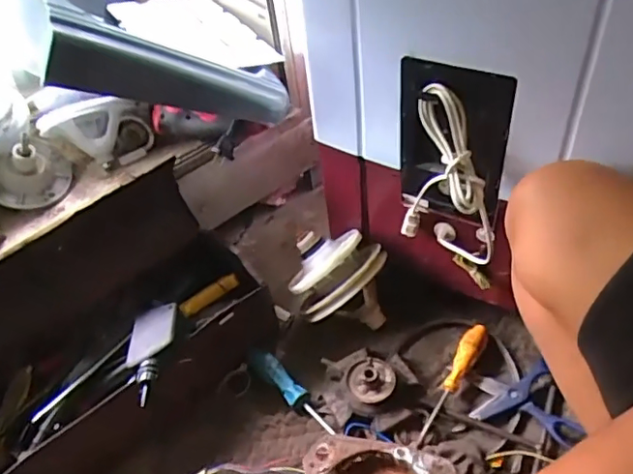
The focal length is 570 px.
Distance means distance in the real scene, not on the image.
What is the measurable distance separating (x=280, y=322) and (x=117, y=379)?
0.248 m

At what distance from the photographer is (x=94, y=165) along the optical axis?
2.836ft

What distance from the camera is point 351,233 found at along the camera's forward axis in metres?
0.804

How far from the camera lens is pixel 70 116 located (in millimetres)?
827

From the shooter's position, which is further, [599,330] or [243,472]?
[243,472]

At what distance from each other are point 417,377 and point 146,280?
39.6 cm

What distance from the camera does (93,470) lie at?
0.678m

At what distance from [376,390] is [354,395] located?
0.027m

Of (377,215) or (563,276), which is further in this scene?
(377,215)

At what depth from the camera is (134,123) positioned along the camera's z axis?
0.852 meters

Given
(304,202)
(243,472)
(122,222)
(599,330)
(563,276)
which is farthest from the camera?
(304,202)

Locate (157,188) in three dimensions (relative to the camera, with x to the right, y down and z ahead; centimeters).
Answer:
(-22.2, -6.8, 79.3)

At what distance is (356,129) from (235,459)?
43.3 centimetres

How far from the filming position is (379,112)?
0.663 metres

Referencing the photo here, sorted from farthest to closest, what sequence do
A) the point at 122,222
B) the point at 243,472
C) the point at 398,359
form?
the point at 122,222, the point at 398,359, the point at 243,472

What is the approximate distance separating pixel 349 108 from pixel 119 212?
1.218 ft

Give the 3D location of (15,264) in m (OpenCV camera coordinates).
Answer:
(-0.375, 0.034, 0.711)

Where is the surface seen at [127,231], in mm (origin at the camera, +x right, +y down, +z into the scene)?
(-281, -8, 845)

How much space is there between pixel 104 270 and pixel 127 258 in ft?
0.133

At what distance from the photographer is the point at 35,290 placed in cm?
71.2

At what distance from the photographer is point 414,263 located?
32.24 inches

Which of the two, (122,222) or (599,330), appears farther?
(122,222)

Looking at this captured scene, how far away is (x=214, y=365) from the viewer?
80.9cm
